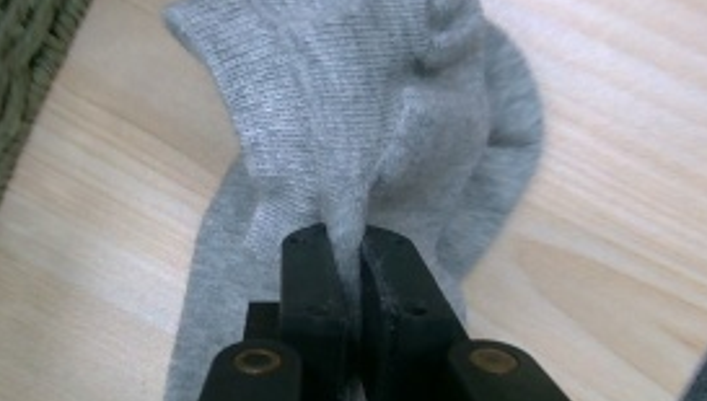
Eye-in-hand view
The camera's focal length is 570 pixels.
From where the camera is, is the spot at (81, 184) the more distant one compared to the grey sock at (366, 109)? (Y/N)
Y
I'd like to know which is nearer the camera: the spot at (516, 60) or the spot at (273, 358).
spot at (273, 358)
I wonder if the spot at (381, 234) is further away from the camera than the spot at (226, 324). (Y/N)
N
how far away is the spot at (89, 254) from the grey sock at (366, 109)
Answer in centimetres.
9.6
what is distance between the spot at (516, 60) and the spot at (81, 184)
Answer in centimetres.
11.9
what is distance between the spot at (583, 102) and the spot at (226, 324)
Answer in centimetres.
11.0
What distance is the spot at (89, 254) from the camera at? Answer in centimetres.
15.2
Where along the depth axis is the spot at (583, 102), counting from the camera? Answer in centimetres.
15.7
